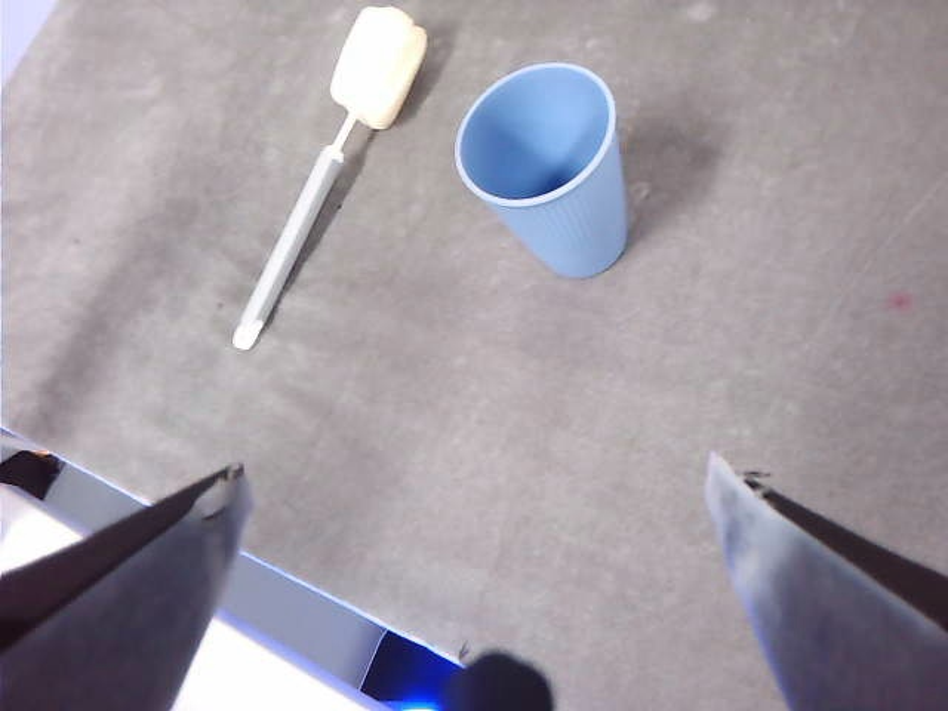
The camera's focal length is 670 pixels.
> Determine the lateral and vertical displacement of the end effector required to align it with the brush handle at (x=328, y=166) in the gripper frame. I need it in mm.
Left 117mm, up 21mm
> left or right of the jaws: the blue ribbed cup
Right
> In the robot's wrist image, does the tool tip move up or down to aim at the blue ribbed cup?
Up
